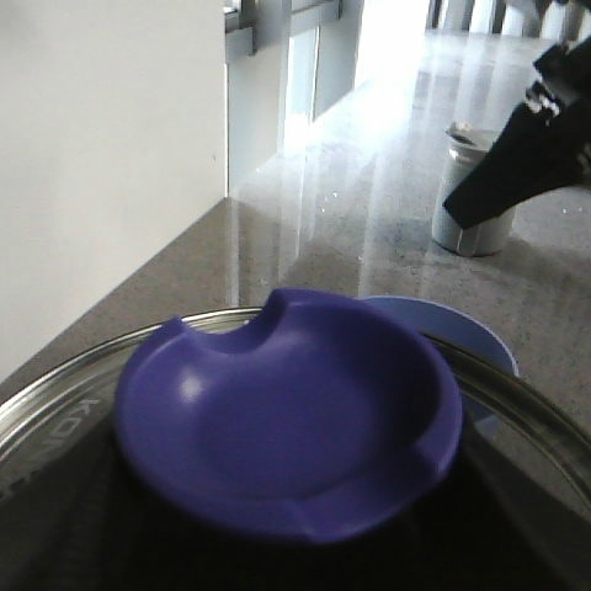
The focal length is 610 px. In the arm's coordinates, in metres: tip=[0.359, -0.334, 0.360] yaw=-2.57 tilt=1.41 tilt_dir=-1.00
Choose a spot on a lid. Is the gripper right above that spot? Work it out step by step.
Lid: pixel (286, 419)
Spot straight below the gripper: (284, 443)
Gap right in the picture ~ 0.000 m
Gap up in the picture ~ -0.005 m (measured in the arm's xy plane; from this camera angle, the point appears above the landing spot)
Picture right, in the arm's axes = (cos(yaw), sin(yaw)) = (cos(-2.57), sin(-2.57)) = (-0.841, -0.541)
Picture up, in the arm's axes = (-sin(yaw), cos(yaw)) = (0.541, -0.841)
Move = gap right * picture right + gap up * picture up = 0.000 * (-0.841, -0.541) + (-0.005) * (0.541, -0.841) = (-0.003, 0.004) m
Target = tip + move = (0.359, -0.334) + (-0.003, 0.004) = (0.356, -0.330) m
Distance to move = sqrt((-0.003)**2 + 0.004**2) = 0.005 m
Lined up (within 0.02 m)? 0.005 < 0.02, so yes
